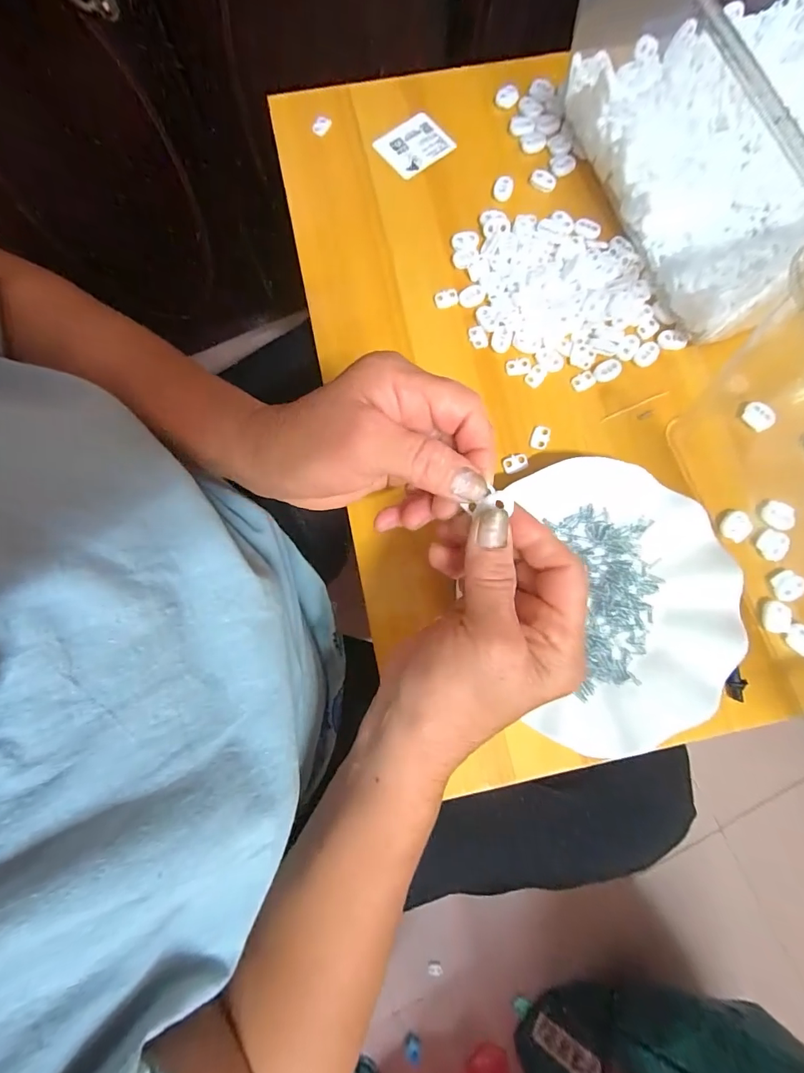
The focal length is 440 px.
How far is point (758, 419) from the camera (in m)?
0.34
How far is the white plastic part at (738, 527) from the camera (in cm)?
32.5
